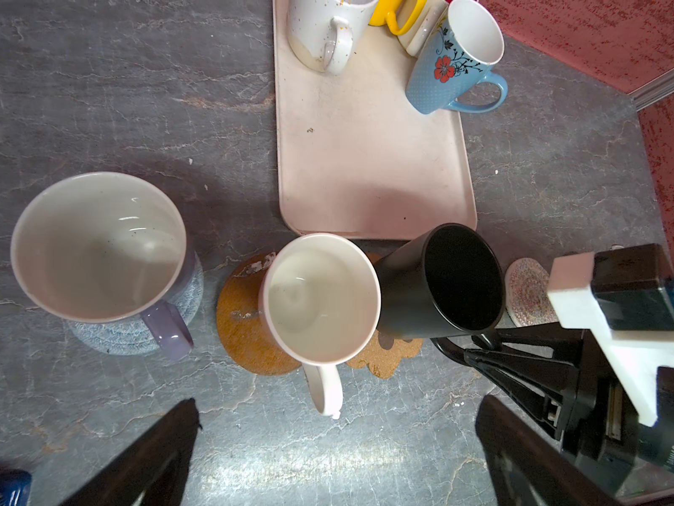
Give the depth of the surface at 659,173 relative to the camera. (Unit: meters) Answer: Around 0.65 meters.
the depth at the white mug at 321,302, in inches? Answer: Roughly 11 inches from the viewpoint.
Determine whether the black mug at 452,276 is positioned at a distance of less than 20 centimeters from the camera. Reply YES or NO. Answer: NO
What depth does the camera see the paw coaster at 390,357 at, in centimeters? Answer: The paw coaster at 390,357 sits about 31 centimeters away.
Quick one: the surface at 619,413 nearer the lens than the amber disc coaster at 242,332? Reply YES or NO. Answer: YES
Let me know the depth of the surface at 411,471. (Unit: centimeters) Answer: The surface at 411,471 sits about 30 centimeters away.
